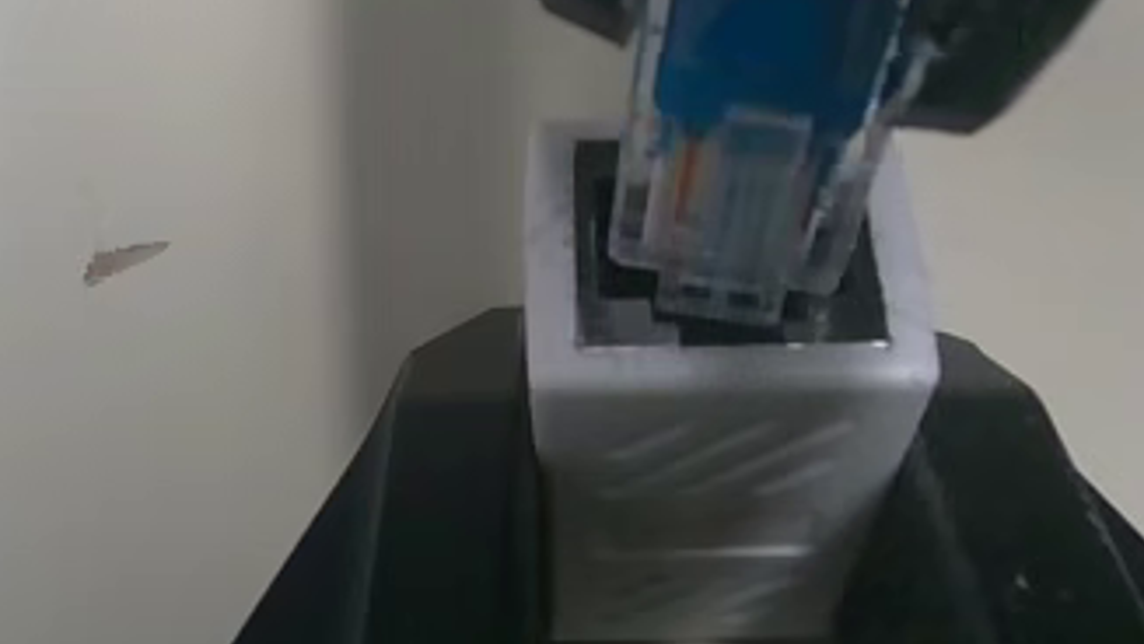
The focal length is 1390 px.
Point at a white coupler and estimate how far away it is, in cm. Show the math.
Position in the image: (729, 435)
Edges: (530, 385), (935, 385)
Span in the image = 935 − 530 = 405 px
Real span ≈ 2.1 cm
Distance from the camera = focal length × real span ÷ span in the image = 1390 × 2.1 ÷ 405 = 7.2 cm
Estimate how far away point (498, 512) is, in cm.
6.8
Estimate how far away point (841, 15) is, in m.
0.059
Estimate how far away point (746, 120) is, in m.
0.062
